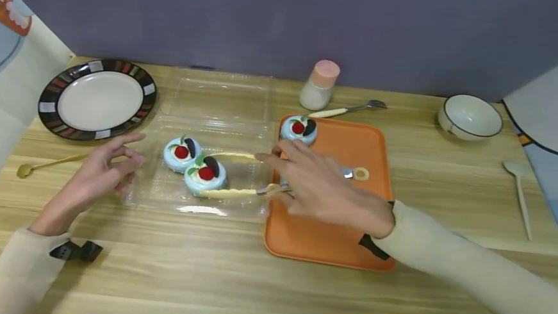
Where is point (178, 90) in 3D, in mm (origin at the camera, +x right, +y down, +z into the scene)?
(-213, -156, 603)

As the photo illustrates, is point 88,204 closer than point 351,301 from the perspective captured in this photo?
Yes

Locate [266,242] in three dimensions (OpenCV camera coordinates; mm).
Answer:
(-22, 154, 505)

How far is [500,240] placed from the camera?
572 mm

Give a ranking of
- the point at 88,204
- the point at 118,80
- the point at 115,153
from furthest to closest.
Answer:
the point at 118,80 → the point at 115,153 → the point at 88,204

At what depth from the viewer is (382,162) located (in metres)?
0.60

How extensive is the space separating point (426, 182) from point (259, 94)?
379mm

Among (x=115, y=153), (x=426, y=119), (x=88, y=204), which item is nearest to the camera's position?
(x=88, y=204)

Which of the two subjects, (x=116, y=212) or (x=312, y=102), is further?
(x=312, y=102)

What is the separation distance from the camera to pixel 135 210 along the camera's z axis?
1.620 ft

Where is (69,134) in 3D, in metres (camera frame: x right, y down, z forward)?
(-0.390, -0.046, 0.518)

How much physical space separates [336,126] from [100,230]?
0.48m

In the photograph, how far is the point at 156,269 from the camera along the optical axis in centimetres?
46.3

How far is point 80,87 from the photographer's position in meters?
0.54

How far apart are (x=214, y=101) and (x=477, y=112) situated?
1.823 ft

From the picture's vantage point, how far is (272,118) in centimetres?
62.9

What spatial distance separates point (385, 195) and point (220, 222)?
30.0 centimetres

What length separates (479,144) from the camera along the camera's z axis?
26.64 inches

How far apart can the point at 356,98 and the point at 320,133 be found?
0.447ft

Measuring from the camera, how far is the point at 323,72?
22.15 inches

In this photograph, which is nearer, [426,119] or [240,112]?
[240,112]

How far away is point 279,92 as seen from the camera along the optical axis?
0.65 metres

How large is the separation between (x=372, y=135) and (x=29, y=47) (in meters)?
0.69
